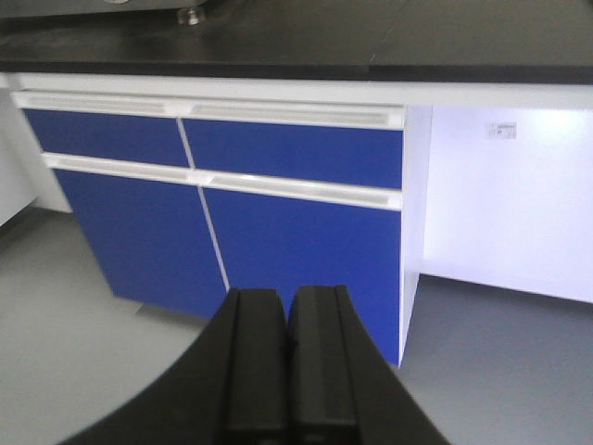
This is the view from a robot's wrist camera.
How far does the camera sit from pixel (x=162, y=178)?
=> 93.1cm
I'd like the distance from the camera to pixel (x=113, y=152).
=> 94.5cm
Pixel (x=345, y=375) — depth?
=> 8.4cm
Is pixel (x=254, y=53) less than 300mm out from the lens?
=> nope
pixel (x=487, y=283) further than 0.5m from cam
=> yep
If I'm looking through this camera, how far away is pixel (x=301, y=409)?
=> 7.6cm
